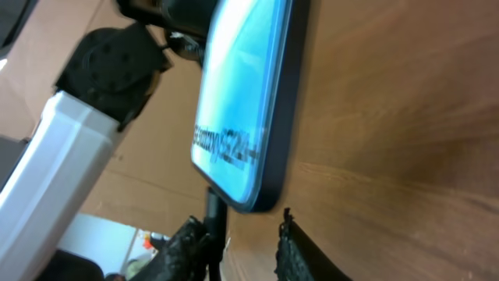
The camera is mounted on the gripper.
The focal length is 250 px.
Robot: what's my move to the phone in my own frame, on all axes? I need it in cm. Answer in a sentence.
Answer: For the jaws to reach the phone, they need to travel 0.1 cm to the left, 4.5 cm up and 1.5 cm back.
